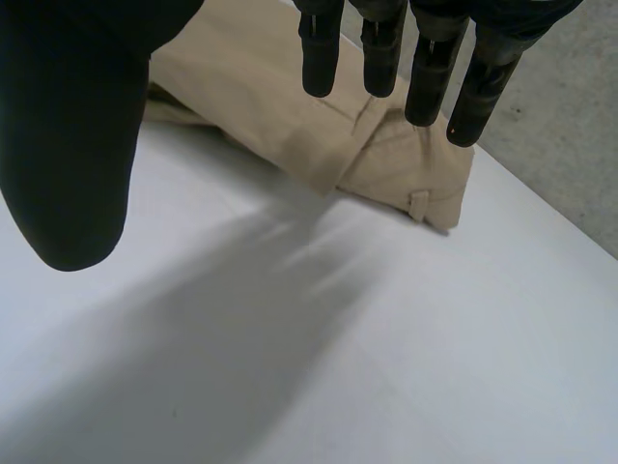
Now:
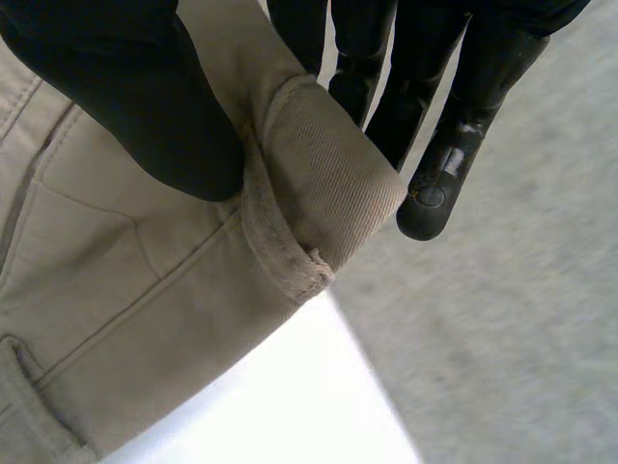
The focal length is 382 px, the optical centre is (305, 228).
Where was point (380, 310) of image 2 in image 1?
[540, 131]
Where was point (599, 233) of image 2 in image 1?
out of view
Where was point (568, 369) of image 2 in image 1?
out of view
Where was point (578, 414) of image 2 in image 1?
out of view
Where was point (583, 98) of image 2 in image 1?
out of view
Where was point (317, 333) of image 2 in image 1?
[476, 174]
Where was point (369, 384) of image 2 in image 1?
[552, 215]
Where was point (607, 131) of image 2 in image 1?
out of view
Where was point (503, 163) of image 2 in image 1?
out of view
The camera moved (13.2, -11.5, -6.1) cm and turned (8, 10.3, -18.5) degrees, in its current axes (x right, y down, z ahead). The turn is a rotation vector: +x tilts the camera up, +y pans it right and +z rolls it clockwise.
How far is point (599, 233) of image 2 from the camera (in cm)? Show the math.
Match in image 1: out of view, so can't triangulate
Depth by eye ≈ 55.6 cm
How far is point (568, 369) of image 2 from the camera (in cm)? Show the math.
Match in image 1: out of view, so can't triangulate
Depth by eye ≈ 57.7 cm
